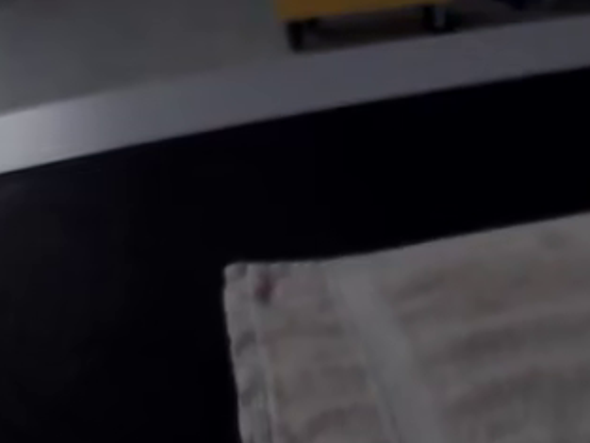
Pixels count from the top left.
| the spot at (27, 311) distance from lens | 24.8in |
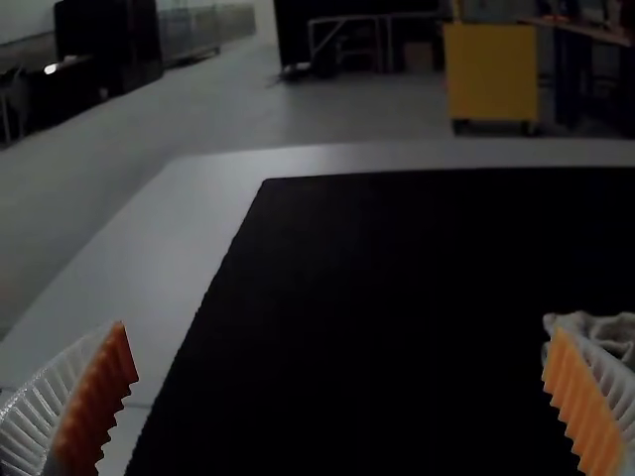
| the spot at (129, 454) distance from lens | 14.1in |
